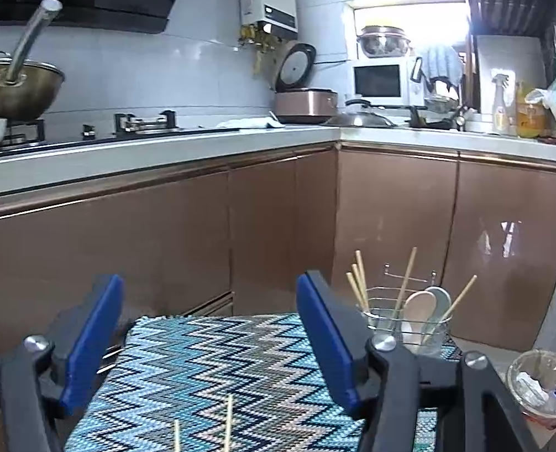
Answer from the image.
- Say the depth of point [105, 410]. [cm]
- I'd say 38.0 centimetres.
- Need depth of point [289, 271] from the camera. [cm]
- Roughly 107.0 centimetres from the viewpoint.
- How much farther than point [46, 29] is point [440, 1] from the camera, in cm?
- Point [440, 1] is farther by 58.2 centimetres.
- Estimate the distance between the camera and point [390, 243]. [cm]
- Around 119.5 centimetres.
- Based on this photo, what's the distance between point [289, 271] and point [404, 121], in cm?
- Somewhere around 90.0 centimetres.
- Range to point [8, 261], in cm?
- Its depth is about 37.5 centimetres.
